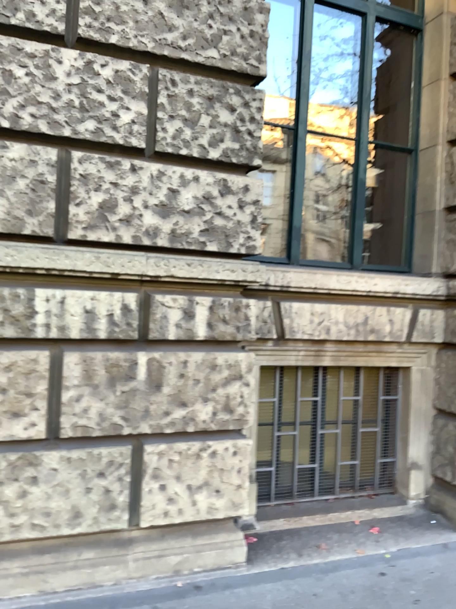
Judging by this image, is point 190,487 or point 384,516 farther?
point 384,516

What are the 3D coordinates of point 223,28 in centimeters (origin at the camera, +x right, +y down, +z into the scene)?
(-2, -152, 287)

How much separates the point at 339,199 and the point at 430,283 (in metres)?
0.92

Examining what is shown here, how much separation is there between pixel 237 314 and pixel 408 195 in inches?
76.7

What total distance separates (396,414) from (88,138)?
298cm

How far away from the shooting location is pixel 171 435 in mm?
2809

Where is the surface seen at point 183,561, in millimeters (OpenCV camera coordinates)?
(-244, 1455, 2812)

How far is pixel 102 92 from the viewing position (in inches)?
104

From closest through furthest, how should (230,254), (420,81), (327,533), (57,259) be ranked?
(57,259) → (230,254) → (327,533) → (420,81)

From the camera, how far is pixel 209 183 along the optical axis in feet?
9.40

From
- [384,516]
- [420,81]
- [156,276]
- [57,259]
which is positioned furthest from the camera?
[420,81]

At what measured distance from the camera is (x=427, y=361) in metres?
3.82

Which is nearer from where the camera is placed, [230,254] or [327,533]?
[230,254]

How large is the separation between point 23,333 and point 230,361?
3.66 feet

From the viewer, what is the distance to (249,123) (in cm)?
295

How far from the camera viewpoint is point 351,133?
3.98 metres

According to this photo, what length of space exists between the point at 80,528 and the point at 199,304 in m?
1.34

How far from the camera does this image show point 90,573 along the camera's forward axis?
8.69 feet

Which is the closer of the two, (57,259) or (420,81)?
(57,259)

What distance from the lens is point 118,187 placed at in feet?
8.78

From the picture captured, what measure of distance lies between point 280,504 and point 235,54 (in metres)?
2.93

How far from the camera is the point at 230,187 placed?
292 cm

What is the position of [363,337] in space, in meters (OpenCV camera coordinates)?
(0.97, 0.28, 3.61)
